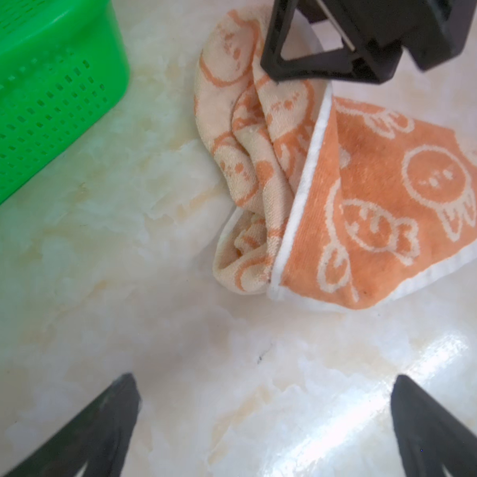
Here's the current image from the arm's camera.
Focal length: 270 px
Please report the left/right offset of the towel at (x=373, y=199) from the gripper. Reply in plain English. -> 7.8 centimetres right, more or less.
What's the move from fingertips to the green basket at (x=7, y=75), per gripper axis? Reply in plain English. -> 12.4 centimetres left, 9.6 centimetres up and 9.1 centimetres forward, relative to the hand.
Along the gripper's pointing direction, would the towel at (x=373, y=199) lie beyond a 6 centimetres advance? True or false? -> True.
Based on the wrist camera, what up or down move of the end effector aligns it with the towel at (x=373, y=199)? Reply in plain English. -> Moving 2.7 centimetres up aligns it.
